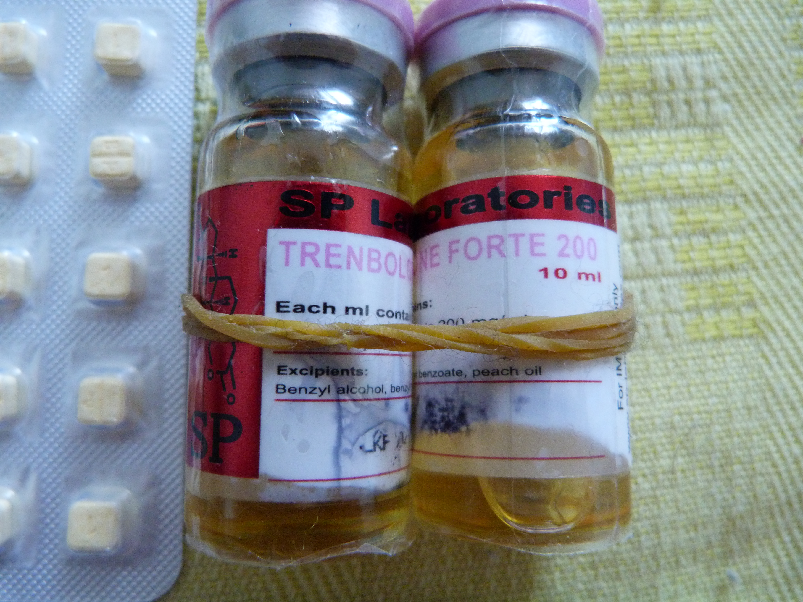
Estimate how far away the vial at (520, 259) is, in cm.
6.5
